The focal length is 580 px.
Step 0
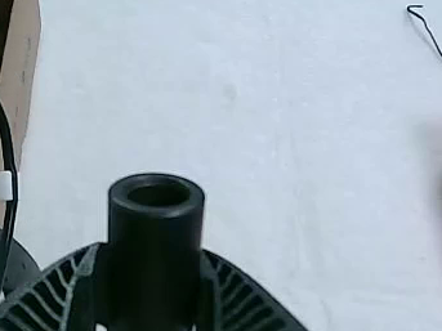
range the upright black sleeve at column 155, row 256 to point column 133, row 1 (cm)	28.7
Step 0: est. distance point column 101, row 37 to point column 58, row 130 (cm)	7.4
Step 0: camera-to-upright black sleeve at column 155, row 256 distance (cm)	12.1
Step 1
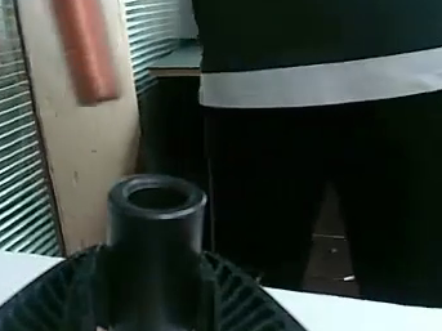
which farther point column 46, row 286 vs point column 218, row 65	point column 218, row 65
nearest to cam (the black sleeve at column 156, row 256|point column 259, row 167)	black sleeve at column 156, row 256
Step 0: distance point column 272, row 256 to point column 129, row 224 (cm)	17.8
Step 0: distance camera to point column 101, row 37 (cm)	35.2
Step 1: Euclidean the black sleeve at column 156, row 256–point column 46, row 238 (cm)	156.7
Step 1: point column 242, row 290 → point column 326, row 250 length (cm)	162.7
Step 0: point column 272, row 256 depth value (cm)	28.8
